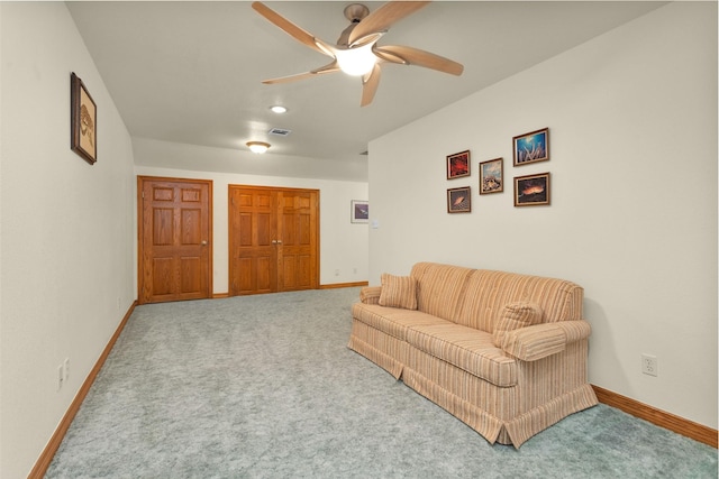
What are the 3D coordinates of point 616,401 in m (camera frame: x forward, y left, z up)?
(2.28, -1.63, -1.03)

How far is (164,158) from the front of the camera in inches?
213

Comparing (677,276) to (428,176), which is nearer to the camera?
(677,276)

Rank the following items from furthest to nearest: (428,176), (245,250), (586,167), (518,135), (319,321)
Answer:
1. (245,250)
2. (319,321)
3. (428,176)
4. (518,135)
5. (586,167)

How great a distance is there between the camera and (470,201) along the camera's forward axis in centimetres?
334

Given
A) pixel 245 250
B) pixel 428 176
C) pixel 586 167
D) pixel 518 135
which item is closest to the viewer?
pixel 586 167

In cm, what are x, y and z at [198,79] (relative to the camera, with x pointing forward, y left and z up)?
(293, 132, 131)

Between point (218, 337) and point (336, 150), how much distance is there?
306 centimetres

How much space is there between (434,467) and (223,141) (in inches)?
178

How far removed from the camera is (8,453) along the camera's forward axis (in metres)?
1.35

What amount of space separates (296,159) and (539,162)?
13.3ft

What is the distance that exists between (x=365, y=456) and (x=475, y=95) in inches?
118

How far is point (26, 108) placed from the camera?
1539 millimetres

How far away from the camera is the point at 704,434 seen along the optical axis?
191cm

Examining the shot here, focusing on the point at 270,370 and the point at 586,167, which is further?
the point at 270,370

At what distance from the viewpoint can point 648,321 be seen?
2146 mm

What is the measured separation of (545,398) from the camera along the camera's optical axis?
210cm

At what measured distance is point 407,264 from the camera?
418 cm

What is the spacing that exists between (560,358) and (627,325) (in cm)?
48

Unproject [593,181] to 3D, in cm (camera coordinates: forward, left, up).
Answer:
(239, -156, 39)

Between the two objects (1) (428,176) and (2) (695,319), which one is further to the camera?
(1) (428,176)

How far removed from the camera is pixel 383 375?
2.82 m

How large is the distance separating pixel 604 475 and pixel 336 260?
5.91 meters
